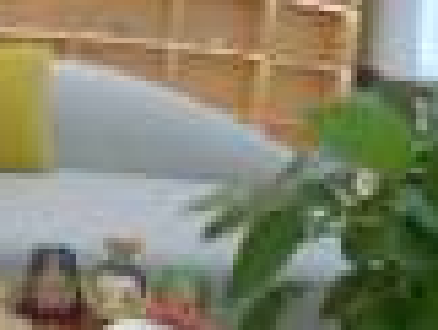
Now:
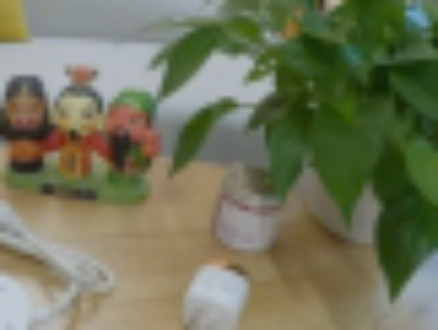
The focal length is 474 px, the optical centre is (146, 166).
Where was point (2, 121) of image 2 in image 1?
[26, 299]
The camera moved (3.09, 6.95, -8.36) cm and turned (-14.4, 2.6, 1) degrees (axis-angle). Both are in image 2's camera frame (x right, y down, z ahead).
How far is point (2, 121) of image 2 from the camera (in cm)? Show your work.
Match in image 1: (26, 299)
Lens distortion: too large to triangulate
Estimated depth ≈ 51.8 cm
